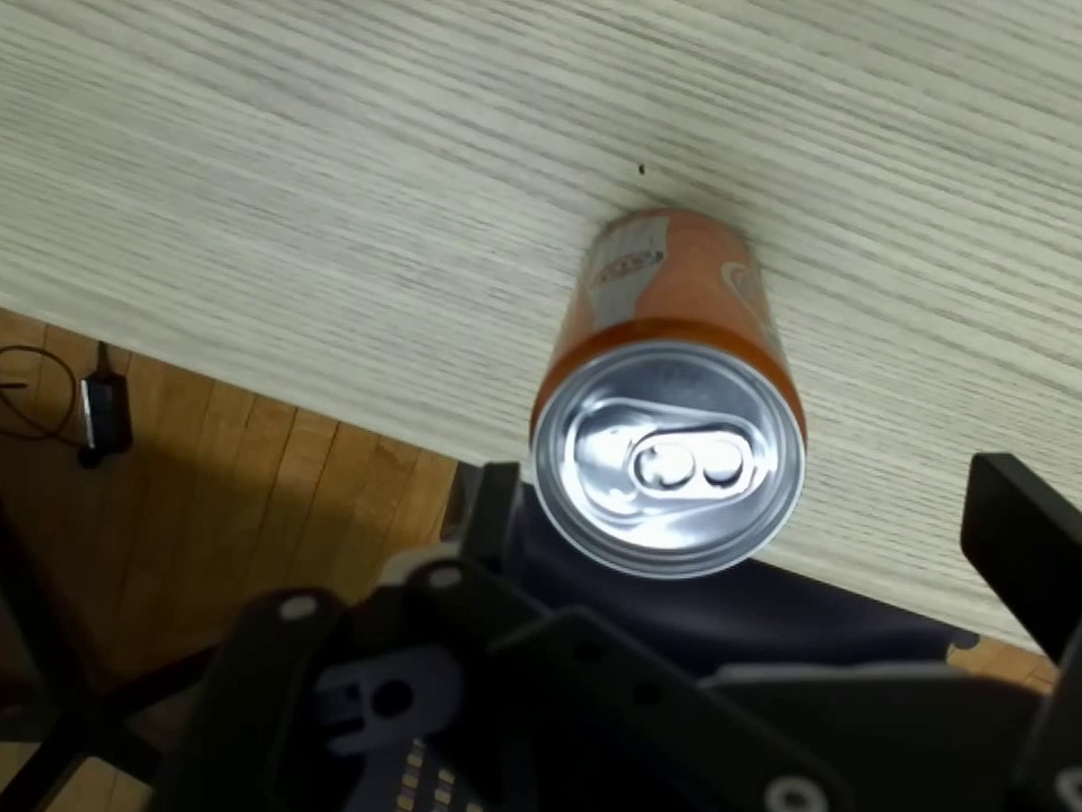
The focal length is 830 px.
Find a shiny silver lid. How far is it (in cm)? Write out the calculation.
Position in the image: (669, 439)
Edges: (534, 459), (803, 459)
Size in the image = 803 - 534 = 269 px
Real size ≈ 5.3 cm
Depth = focal length · real size / size in the image = 830 · 5.3 / 269 = 16.4 cm
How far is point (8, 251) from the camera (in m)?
0.269
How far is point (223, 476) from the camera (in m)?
1.201
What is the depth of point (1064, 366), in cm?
25.4
